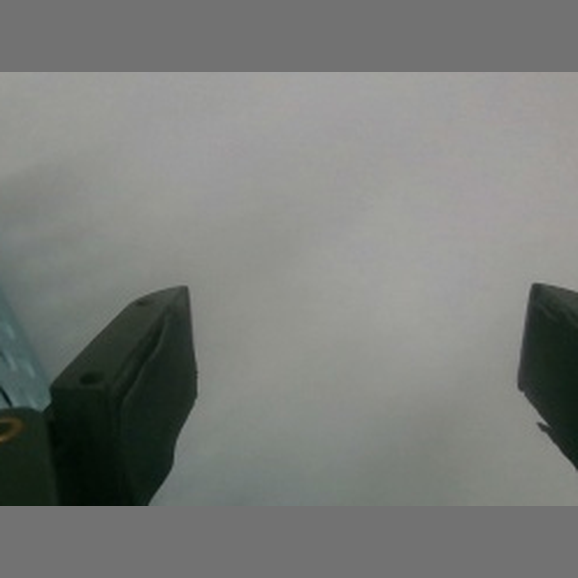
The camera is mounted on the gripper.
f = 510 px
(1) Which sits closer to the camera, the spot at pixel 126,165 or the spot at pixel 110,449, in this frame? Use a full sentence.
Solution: Depth-wise, of the spot at pixel 126,165 and the spot at pixel 110,449, the nearer is the spot at pixel 110,449.
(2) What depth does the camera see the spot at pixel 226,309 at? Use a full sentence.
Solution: From where the picture was taken, the spot at pixel 226,309 is about 8.0 in away.
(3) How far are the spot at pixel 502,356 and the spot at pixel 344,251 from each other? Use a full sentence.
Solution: Going straight from the spot at pixel 502,356 to the spot at pixel 344,251 covers 3.2 in.
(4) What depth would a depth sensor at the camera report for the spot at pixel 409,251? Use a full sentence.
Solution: The distance between the lens and the spot at pixel 409,251 is 8.6 in.
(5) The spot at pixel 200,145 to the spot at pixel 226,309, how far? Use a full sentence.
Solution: As the crow flies, the spot at pixel 200,145 to the spot at pixel 226,309 is 2.9 in.
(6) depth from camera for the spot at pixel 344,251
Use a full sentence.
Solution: The spot at pixel 344,251 is at a depth of 8.5 in.
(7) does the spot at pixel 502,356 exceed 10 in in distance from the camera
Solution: Nope
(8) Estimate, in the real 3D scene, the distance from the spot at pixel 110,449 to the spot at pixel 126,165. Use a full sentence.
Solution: Measured in 3D, the distance from the spot at pixel 110,449 to the spot at pixel 126,165 is 6.7 in.
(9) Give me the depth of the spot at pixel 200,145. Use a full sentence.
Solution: The distance from the camera to the spot at pixel 200,145 comes out to 8.7 in.
